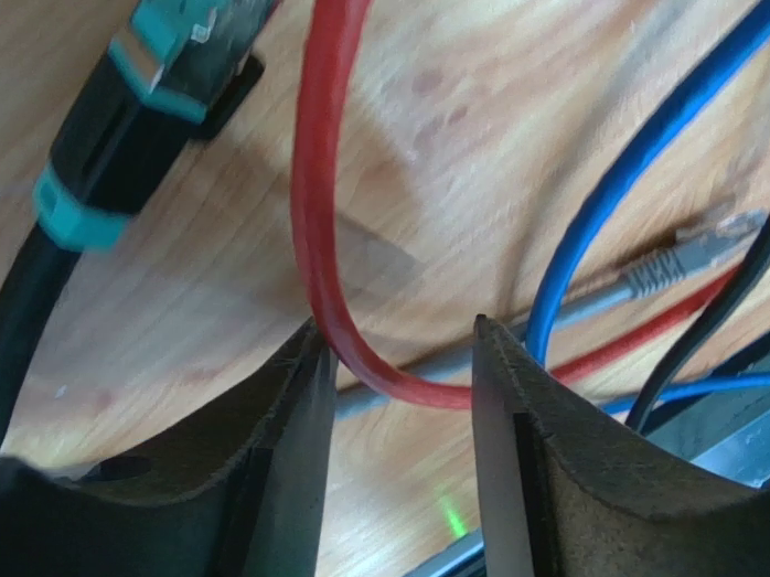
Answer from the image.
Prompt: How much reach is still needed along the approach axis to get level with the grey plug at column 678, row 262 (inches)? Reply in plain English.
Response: Only counting the approach direction, the grey plug at column 678, row 262 is forward of the fingertip plane by 1.6 inches.

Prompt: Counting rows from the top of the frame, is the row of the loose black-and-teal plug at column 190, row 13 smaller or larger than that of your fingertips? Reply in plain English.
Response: The row number is smaller for the loose black-and-teal plug at column 190, row 13.

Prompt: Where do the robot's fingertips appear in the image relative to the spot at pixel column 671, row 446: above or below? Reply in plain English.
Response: The robot's fingertips appear above the spot at pixel column 671, row 446 in the image.

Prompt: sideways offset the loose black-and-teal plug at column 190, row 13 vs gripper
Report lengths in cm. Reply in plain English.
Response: Lining my fingers up with the loose black-and-teal plug at column 190, row 13 takes a sideways move of 2.3 centimetres to the left.

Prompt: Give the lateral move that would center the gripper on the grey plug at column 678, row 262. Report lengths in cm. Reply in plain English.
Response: Laterally, the grey plug at column 678, row 262 lies away from the gripper tips by 7.5 centimetres to the right.

